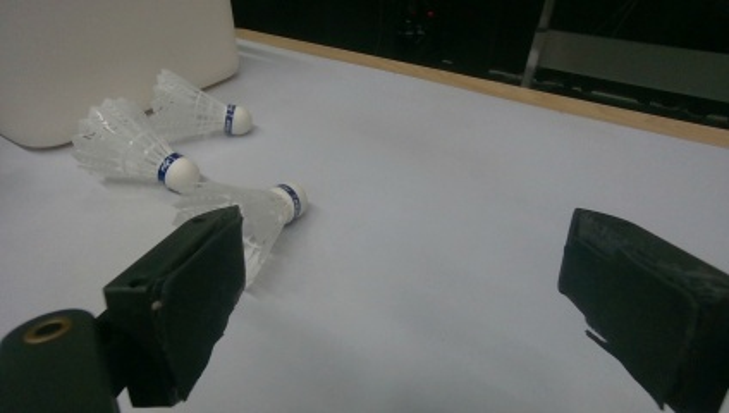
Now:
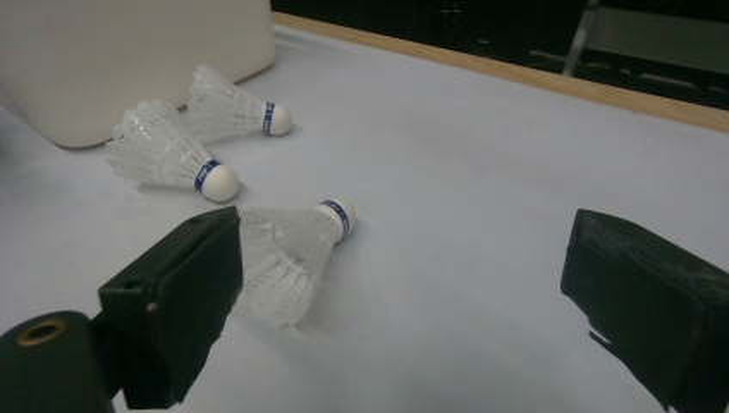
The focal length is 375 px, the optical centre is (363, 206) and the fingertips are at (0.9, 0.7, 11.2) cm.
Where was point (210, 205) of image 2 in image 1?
[174, 196]
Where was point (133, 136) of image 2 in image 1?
[97, 131]
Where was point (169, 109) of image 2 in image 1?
[133, 107]
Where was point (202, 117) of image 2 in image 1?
[165, 117]
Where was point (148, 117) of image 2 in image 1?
[113, 113]
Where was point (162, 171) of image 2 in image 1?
[126, 163]
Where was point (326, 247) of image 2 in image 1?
[277, 224]
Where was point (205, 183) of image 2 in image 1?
[167, 174]
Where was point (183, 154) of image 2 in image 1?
[146, 147]
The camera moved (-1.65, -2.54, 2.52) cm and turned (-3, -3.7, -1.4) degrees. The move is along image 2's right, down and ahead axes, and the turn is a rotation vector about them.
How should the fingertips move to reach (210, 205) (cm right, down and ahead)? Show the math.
Match in image 1: (174, 196)
Lens distortion: small
With the camera's turn undone = (174, 196) rotated by (3, 3.7, 1.4) degrees = (203, 173)
Shift in y = 173 - 205 = -32 px
Pixels from centre = 173 - 206 = -33 px
Depth = (focal length * move down - pixels from centre * move ahead) / shift = (375 * (-2.54) - (-33) * 2.52) / (-32) = (-952.5 - (-83.16)) / (-32) = -869.34 / (-32) = 27.2 cm
Right of the camera = (x - centre x) * depth / focal length = (210 - 363) * 27.2 / 375 = -11.1 cm
Down from the camera = (y - centre y) * depth / focal length = (205 - 206) * 27.2 / 375 = -0.1 cm
From the fingertips = (right, down, depth) - fingertips = (-11.1, -0.1, 27.2) - (0.9, 0.7, 11.2) = (-12.0, -0.8, 16.0) cm
Is that point where the fingertips would close? no
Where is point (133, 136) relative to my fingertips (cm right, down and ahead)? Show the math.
Match in image 1: (97, 131)
Lens distortion: small
With the camera's turn undone = (97, 131) rotated by (3, 3.7, 1.4) degrees = (131, 108)
Shift in y = 108 - 136 = -28 px
Pixels from centre = 108 - 206 = -98 px
Depth = (focal length * move down - pixels from centre * move ahead) / shift = (375 * (-2.54) - (-98) * 2.52) / (-28) = (-952.5 - (-246.96)) / (-28) = -705.54 / (-28) = 25.2 cm
Right of the camera = (x - centre x) * depth / focal length = (133 - 363) * 25.2 / 375 = -15.5 cm
Down from the camera = (y - centre y) * depth / focal length = (136 - 206) * 25.2 / 375 = -4.7 cm
From the fingertips = (right, down, depth) - fingertips = (-15.5, -4.7, 25.2) - (0.9, 0.7, 11.2) = (-16.4, -5.4, 14.0) cm
Is that point where the fingertips would close? no
